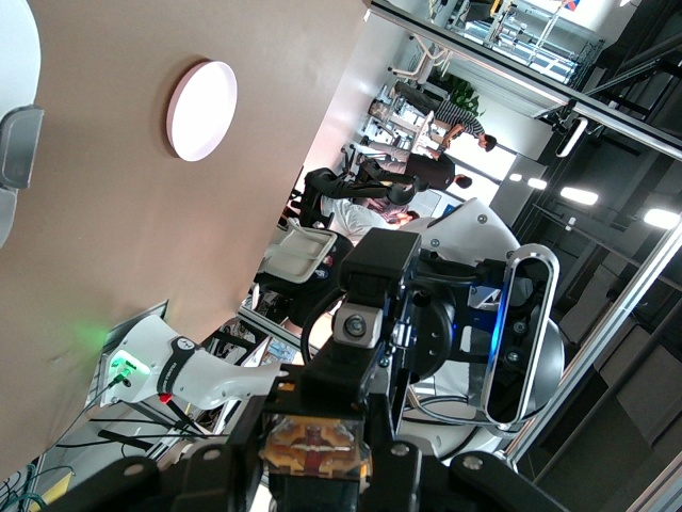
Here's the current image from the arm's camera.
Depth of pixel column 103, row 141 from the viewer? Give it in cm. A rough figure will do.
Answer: ~58 cm.
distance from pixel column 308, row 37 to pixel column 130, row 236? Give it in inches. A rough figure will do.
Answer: ~25 in.
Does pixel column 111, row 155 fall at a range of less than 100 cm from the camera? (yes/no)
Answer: Yes.
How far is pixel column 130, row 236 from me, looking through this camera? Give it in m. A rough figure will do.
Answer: ~0.74 m.
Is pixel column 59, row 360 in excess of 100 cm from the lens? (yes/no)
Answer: No.
